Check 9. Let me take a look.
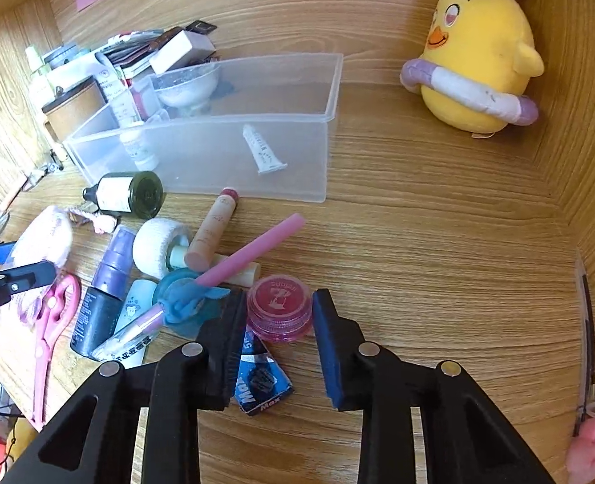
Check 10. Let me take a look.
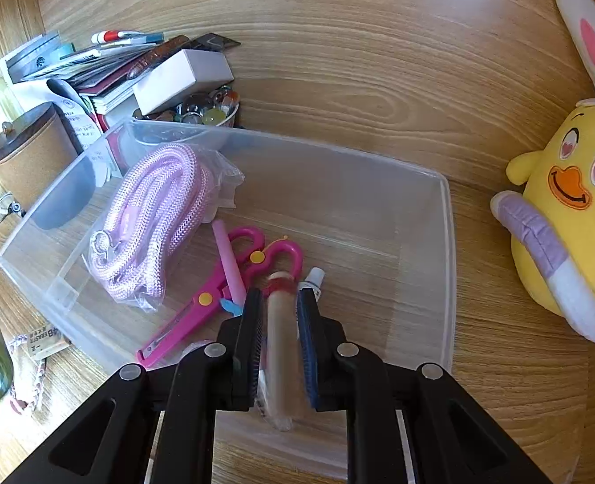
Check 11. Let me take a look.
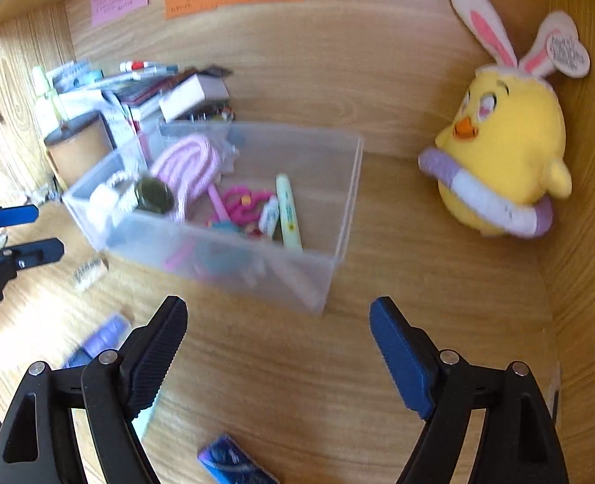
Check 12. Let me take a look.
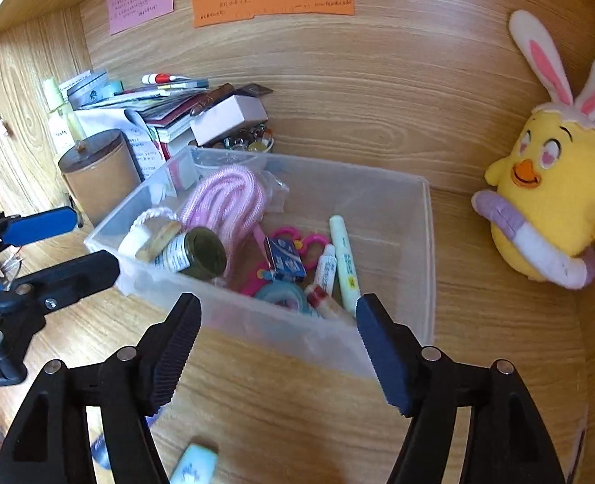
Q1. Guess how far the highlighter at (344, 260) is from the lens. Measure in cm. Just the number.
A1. 23.4

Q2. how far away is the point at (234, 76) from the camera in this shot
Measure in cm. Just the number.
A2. 31.2

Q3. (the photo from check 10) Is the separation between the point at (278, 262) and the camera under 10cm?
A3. No.

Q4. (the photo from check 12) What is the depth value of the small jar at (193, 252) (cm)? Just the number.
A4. 18.1

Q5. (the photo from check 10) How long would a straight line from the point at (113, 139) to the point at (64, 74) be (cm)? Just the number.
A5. 8.0

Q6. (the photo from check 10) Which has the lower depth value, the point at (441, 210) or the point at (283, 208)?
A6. point at (441, 210)

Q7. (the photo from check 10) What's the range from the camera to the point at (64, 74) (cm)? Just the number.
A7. 13.0

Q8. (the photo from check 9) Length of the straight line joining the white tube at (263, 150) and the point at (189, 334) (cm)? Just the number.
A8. 12.3

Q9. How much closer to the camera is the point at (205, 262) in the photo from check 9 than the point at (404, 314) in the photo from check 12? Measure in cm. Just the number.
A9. 6.2

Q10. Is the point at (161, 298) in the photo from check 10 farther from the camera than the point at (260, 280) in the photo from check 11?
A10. No.

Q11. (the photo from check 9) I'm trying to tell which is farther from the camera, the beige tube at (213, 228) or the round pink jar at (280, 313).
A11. beige tube

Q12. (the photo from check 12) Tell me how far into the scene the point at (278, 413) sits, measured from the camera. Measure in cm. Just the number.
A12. 16.5

